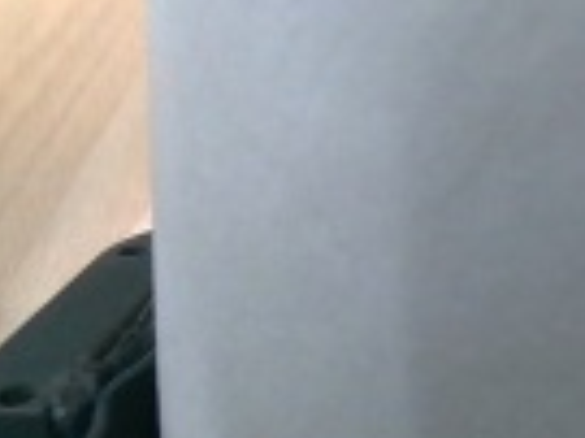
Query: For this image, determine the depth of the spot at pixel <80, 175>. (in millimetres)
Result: 239 millimetres
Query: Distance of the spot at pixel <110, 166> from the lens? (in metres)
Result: 0.241 metres
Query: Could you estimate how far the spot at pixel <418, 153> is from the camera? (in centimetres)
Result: 4.7 centimetres
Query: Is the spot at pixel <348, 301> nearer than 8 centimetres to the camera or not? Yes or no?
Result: Yes
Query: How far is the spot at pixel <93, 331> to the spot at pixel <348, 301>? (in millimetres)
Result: 32 millimetres
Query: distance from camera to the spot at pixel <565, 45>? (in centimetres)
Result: 4.2 centimetres
